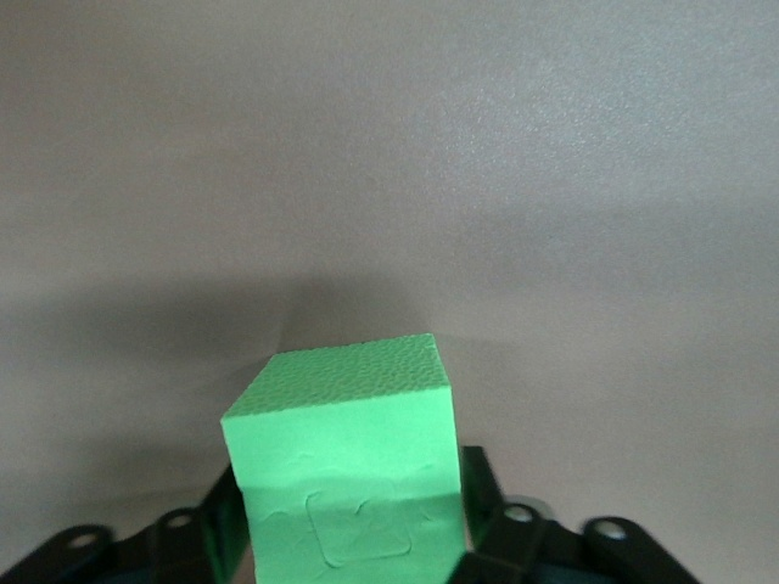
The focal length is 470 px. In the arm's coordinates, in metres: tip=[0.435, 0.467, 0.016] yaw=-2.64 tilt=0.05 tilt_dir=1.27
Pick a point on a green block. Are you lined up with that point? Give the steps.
Green block: at (342, 438)
Going straight down, the gripper lands at: (361, 465)
Gap right in the image ≈ 0.000 m
Gap up in the image ≈ 0.029 m
Image right, in the arm's axes = (cos(yaw), sin(yaw)) = (cos(-2.64), sin(-2.64)) = (-0.877, -0.481)
Image up, in the arm's axes = (-sin(yaw), cos(yaw)) = (0.481, -0.877)
Move = gap right * image right + gap up * image up = 0.000 * (-0.877, -0.481) + 0.029 * (0.481, -0.877) = (0.014, -0.025) m
New position = tip + move = (0.435, 0.467) + (0.014, -0.025) = (0.449, 0.442) m
Length of the move = sqrt(0.014^2 + (-0.025)^2) = 0.029 m
Lined up (within 0.02 m)? 0.029 >= 0.02, so no
